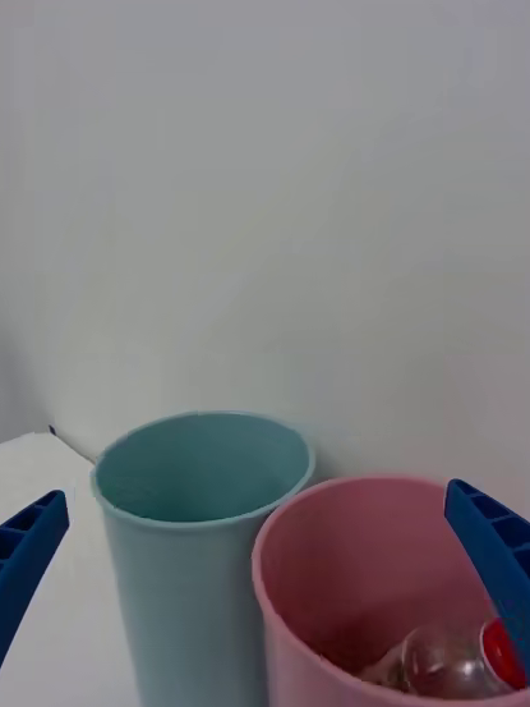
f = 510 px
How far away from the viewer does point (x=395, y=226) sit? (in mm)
Around 329 mm.
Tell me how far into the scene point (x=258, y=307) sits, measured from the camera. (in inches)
Roughly 17.3 in from the viewpoint.
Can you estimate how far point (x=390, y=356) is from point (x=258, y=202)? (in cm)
Approximately 16.3 cm.
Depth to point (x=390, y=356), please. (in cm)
The depth is 35.6 cm.
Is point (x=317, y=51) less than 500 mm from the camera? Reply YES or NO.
YES.
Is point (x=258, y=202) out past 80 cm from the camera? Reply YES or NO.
NO.
